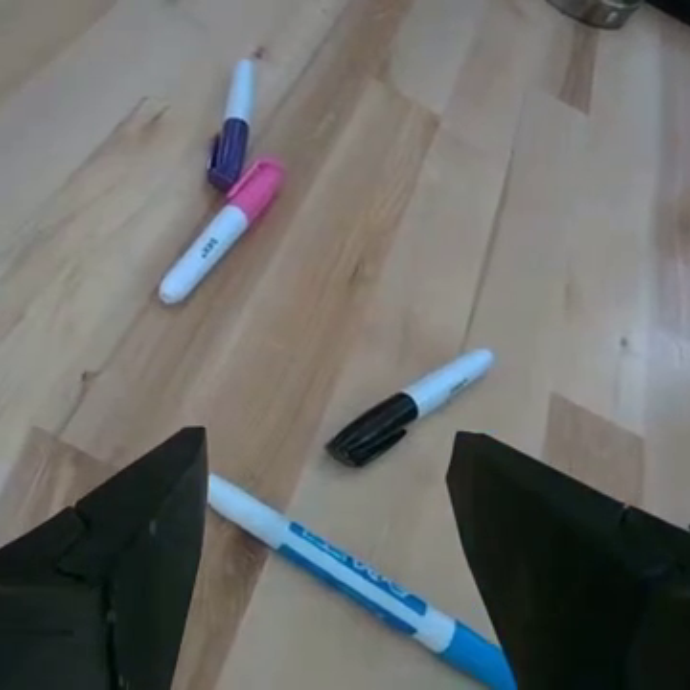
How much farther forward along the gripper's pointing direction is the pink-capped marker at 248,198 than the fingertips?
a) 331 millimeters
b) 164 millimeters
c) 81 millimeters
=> b) 164 millimeters
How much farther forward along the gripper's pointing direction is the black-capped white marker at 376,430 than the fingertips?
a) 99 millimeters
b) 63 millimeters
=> a) 99 millimeters
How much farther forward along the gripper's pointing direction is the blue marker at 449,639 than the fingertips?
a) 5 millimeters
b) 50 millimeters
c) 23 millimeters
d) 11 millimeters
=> b) 50 millimeters
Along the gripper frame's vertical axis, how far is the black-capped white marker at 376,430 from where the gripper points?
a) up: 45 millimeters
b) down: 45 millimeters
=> b) down: 45 millimeters
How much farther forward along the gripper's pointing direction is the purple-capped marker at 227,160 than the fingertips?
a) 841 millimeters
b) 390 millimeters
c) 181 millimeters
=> c) 181 millimeters
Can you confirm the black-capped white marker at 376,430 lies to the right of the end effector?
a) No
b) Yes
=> b) Yes
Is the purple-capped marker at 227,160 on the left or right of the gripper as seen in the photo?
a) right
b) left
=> b) left
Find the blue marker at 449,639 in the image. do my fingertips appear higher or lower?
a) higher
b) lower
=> a) higher
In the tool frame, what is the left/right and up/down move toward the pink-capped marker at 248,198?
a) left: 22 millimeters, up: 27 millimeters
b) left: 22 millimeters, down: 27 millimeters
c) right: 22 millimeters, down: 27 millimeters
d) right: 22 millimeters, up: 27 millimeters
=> a) left: 22 millimeters, up: 27 millimeters
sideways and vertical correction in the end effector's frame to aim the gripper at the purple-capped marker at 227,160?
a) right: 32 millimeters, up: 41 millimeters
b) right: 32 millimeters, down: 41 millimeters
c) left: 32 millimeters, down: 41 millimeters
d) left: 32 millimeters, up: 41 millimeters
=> d) left: 32 millimeters, up: 41 millimeters
